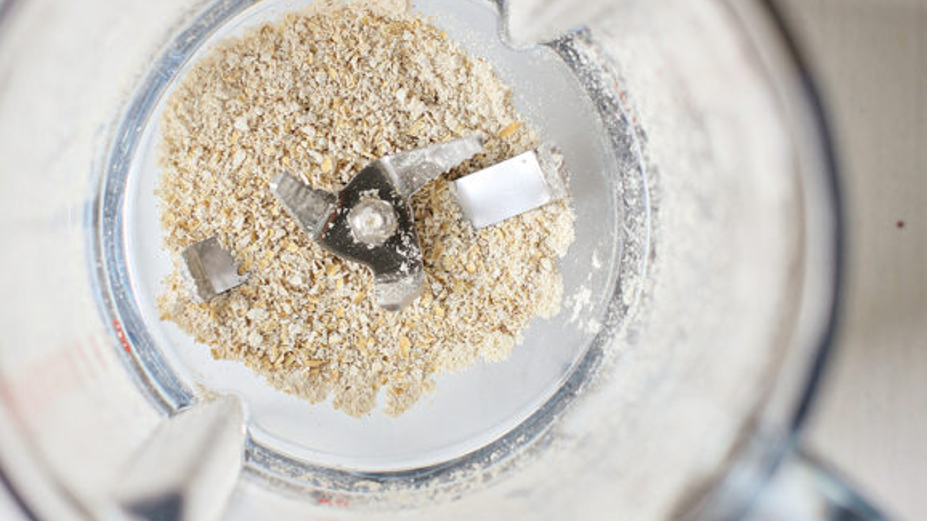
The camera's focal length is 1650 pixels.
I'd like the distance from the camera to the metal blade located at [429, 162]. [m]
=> That's 0.365 m.
